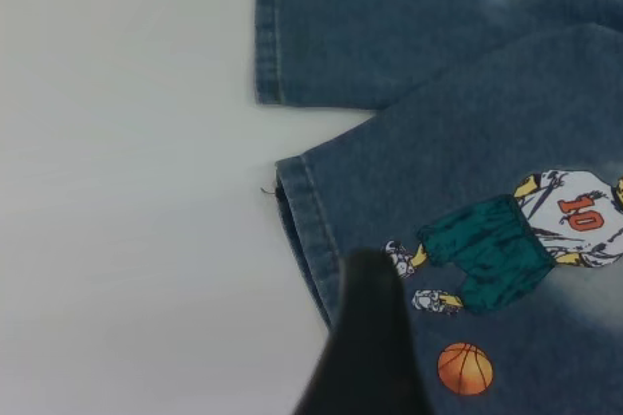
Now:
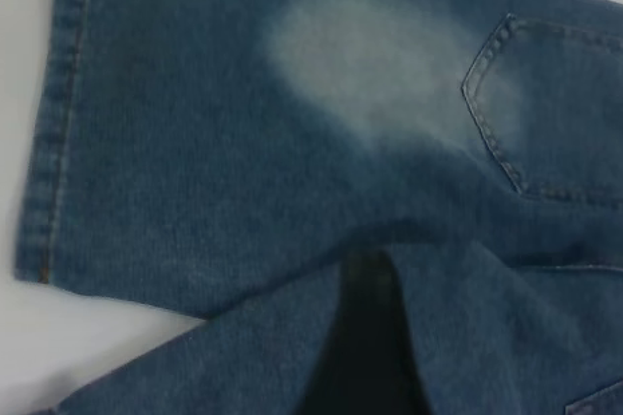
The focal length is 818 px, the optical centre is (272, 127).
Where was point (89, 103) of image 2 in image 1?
[286, 1]
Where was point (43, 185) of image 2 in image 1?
[266, 49]
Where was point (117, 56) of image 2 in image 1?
out of view
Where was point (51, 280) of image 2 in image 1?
[282, 96]
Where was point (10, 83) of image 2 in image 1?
[233, 3]
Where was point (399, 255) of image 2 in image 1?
[534, 44]
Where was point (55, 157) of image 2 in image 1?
[271, 34]
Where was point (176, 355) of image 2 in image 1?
[377, 124]
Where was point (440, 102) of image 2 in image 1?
out of view
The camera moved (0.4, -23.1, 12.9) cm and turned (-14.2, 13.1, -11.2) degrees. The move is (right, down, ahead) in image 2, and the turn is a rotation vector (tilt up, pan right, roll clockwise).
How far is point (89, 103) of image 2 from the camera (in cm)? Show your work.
In image 1: (286, 1)
Lens distortion: small
Corrected for the turn = (286, 1) rotated by (14.2, -13.1, 11.2) degrees = (139, -237)
Parallax in y = -237 − 103 = -340 px
Pixels from centre = -237 − 127 = -364 px
Depth = (focal length × move down − pixels from centre × move ahead) ÷ parallax = (818 × (-23.1) − (-364) × 12.9) ÷ (-340) = (-18895.8 − (-4695.6)) ÷ (-340) = -14200.2 ÷ (-340) = 41.8 cm
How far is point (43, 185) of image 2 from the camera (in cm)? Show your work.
In image 1: (266, 49)
Lens distortion: small
Corrected for the turn = (266, 49) rotated by (14.2, -13.1, 11.2) degrees = (108, -189)
Parallax in y = -189 − 185 = -374 px
Pixels from centre = -189 − 127 = -316 px
Depth = (focal length × move down − pixels from centre × move ahead) ÷ parallax = (818 × (-23.1) − (-316) × 12.9) ÷ (-374) = (-18895.8 − (-4076.4)) ÷ (-374) = -14819.4 ÷ (-374) = 39.6 cm
